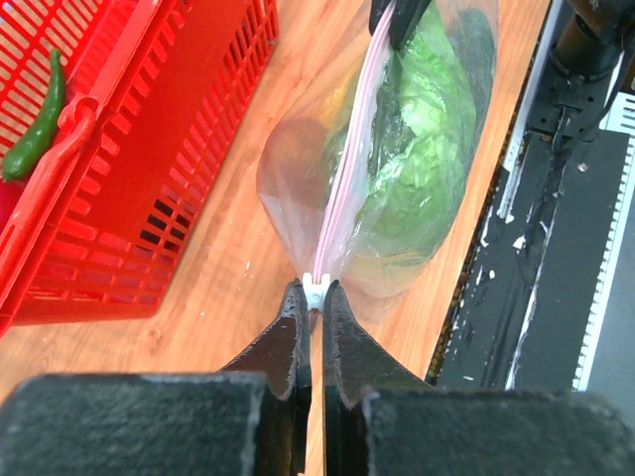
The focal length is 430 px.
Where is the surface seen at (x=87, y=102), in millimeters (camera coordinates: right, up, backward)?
(-133, 78, -248)

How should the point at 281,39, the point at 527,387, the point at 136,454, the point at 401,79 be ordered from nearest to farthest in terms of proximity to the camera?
the point at 136,454 → the point at 401,79 → the point at 527,387 → the point at 281,39

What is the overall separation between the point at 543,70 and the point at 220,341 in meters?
0.461

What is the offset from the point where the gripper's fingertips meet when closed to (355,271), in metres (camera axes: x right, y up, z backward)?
(0.014, 0.006, -0.016)

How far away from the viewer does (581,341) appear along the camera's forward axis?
1.304 feet

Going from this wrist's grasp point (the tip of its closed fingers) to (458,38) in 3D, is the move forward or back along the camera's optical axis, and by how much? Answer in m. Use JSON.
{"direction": "forward", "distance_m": 0.048}

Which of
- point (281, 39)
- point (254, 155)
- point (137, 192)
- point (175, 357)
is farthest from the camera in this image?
point (281, 39)

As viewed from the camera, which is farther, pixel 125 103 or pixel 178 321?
pixel 178 321

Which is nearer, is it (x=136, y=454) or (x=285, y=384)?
(x=136, y=454)

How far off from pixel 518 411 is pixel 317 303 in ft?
0.322

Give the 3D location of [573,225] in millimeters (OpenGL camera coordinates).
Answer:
(260, 12, -428)

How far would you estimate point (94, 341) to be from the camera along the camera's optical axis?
0.465 metres

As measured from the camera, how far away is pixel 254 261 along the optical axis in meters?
0.465

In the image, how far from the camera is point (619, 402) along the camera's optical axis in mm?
379

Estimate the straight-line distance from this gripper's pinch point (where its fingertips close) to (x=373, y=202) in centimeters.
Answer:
3.8

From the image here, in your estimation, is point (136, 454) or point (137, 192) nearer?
point (136, 454)

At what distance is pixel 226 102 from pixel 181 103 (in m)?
0.090

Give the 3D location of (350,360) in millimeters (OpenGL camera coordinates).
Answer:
(7, -24, -84)

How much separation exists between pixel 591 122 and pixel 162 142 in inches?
17.04

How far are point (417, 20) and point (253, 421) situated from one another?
0.165m

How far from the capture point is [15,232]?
23.3cm

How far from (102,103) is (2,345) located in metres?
0.373

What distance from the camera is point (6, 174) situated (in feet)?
1.624

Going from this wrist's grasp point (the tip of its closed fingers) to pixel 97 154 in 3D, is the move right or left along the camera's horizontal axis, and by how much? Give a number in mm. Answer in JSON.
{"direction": "left", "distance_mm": 146}

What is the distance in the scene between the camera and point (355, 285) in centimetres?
17.0

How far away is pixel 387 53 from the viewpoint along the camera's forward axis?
6.46 inches

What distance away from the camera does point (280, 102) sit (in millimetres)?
515
